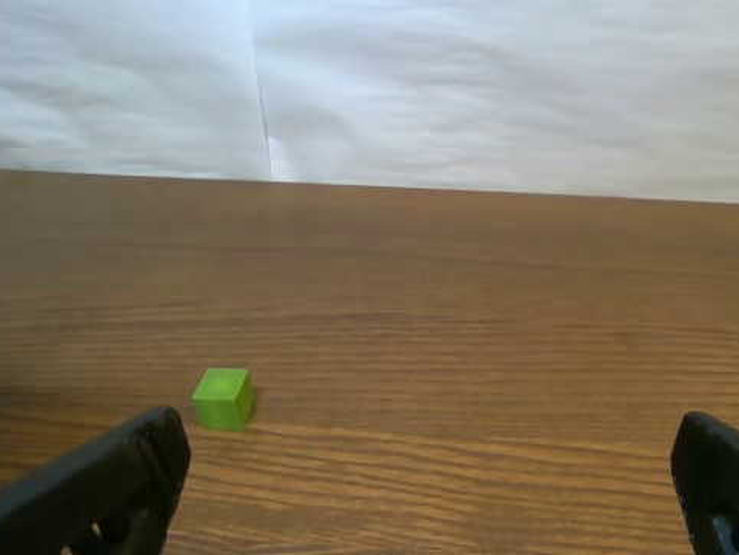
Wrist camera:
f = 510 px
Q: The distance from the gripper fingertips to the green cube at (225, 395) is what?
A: 0.235 m
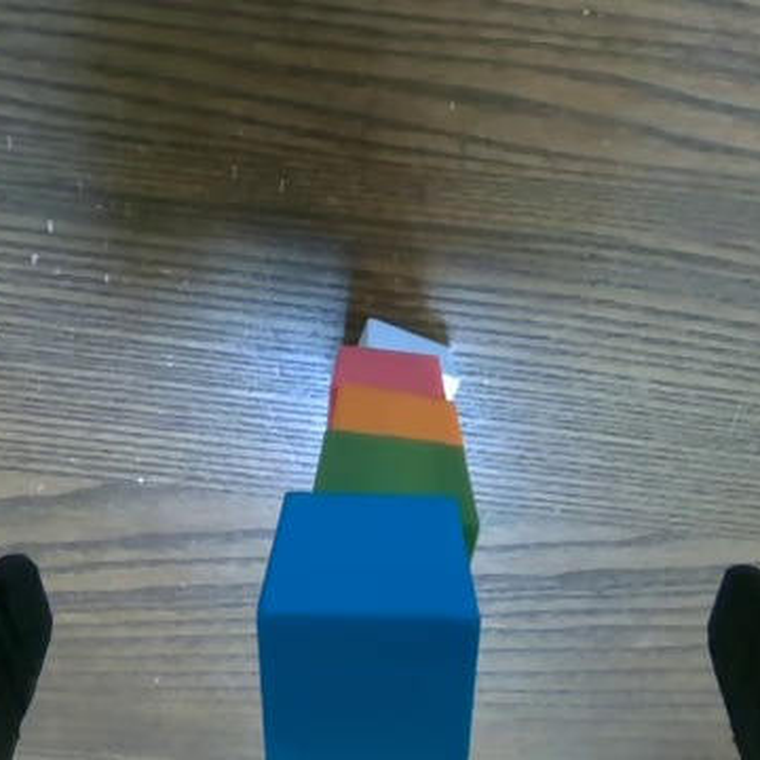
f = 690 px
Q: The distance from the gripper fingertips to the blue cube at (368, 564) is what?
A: 0.009 m
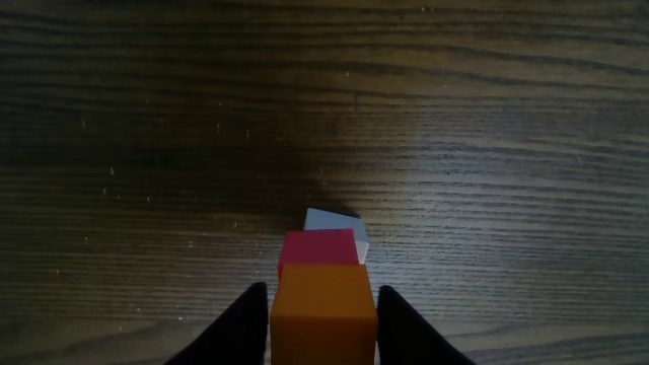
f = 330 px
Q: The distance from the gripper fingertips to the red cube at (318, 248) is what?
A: 0.021 m
